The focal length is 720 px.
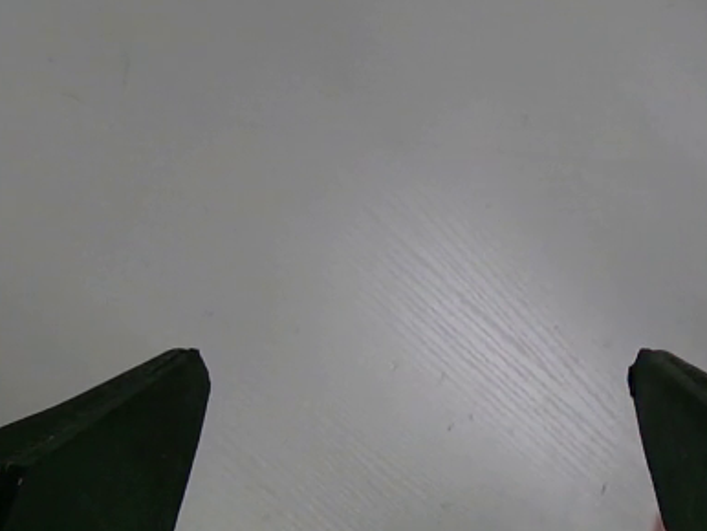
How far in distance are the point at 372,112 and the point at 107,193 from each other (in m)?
0.128

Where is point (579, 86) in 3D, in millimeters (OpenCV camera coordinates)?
(126, -100, 390)

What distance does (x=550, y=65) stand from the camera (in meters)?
0.387

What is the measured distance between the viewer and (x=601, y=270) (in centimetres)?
38.3

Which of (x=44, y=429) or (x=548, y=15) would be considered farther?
(x=548, y=15)

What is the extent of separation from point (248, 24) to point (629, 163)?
8.55 inches

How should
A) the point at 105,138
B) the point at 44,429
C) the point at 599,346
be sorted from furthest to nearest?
the point at 599,346 > the point at 105,138 > the point at 44,429

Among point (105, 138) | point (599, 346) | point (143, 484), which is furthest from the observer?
point (599, 346)

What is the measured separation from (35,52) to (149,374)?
0.807 ft

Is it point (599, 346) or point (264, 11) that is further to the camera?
point (599, 346)

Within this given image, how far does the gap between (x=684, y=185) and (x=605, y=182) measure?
0.179 feet

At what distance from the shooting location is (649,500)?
1.238 feet

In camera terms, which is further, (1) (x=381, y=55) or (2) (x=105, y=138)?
(1) (x=381, y=55)

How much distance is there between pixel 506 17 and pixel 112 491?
1.114 feet

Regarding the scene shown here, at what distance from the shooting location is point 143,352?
1.066 feet

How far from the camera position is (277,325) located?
339 millimetres

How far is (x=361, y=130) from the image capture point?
1.173 ft

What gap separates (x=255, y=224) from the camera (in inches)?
13.44

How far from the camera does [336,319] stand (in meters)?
0.346

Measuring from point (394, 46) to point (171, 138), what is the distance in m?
0.119

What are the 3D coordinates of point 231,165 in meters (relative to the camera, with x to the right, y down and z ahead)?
(-0.055, -0.046, 0.341)

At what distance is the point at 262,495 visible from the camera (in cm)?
33.1

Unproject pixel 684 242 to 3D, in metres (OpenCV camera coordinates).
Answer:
(0.192, -0.014, 0.398)
